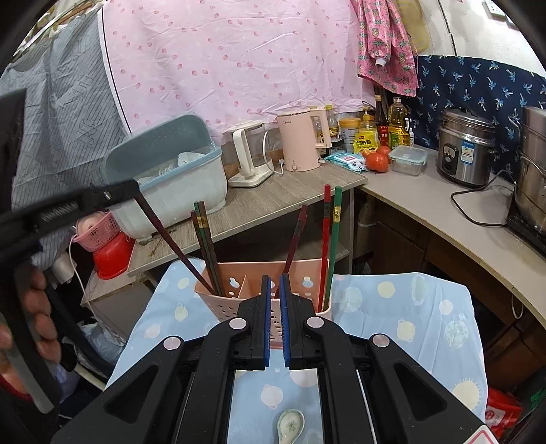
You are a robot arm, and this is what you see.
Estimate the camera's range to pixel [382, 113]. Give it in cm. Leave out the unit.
81.2
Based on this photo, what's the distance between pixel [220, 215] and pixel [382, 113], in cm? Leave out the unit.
87.8
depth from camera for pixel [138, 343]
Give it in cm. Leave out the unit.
35.4
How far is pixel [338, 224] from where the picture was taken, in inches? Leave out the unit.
9.1
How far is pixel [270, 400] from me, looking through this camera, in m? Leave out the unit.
0.244
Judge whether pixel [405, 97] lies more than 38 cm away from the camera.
Yep.
